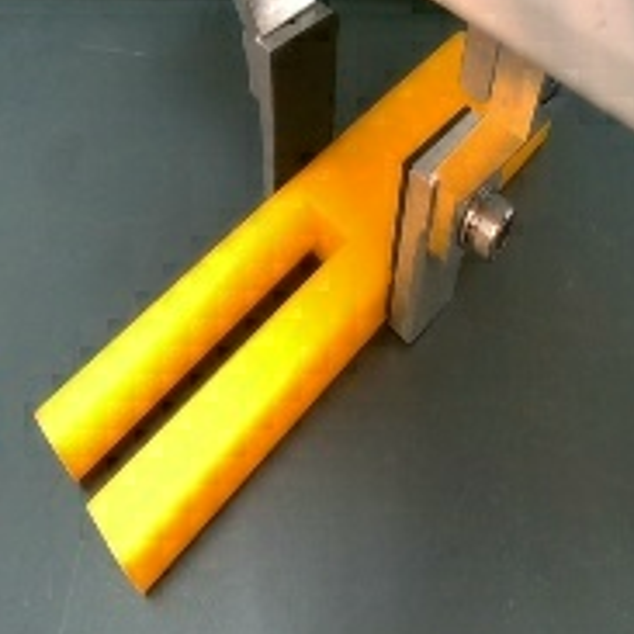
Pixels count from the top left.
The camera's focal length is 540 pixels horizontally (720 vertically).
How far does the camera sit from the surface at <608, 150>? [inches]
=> 7 in
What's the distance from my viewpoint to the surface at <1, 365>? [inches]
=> 6 in
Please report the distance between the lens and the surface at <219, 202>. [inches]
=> 6 in
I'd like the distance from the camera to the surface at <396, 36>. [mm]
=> 202 mm
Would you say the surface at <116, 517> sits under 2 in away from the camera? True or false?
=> False
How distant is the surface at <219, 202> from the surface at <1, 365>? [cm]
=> 7 cm
